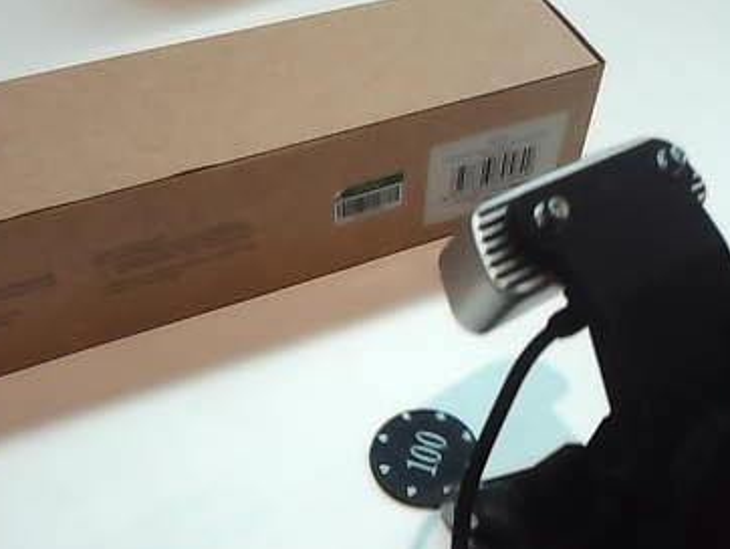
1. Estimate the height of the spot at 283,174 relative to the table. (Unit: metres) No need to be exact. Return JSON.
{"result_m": 0.06}
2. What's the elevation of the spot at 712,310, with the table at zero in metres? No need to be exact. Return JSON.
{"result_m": 0.12}
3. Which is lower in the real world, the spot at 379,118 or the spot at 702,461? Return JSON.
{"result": "spot at 379,118"}
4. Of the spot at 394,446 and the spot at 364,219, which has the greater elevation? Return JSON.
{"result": "spot at 364,219"}
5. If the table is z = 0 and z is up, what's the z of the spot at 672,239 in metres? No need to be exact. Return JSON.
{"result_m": 0.13}
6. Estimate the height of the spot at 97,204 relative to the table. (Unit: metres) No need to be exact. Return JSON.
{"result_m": 0.06}
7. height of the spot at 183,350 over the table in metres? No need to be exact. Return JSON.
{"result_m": 0.00}
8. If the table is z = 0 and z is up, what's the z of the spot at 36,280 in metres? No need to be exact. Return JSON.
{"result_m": 0.04}
